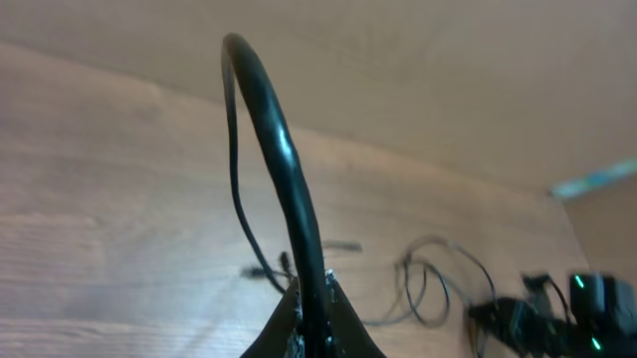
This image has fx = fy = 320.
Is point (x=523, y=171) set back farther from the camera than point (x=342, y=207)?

yes

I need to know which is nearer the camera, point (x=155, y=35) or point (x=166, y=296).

Point (x=166, y=296) is in front.

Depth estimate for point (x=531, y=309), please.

52.7 centimetres or so.

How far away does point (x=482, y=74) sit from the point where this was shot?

Its depth is about 55.3 centimetres.

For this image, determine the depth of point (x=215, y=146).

It's about 54.5 centimetres away.

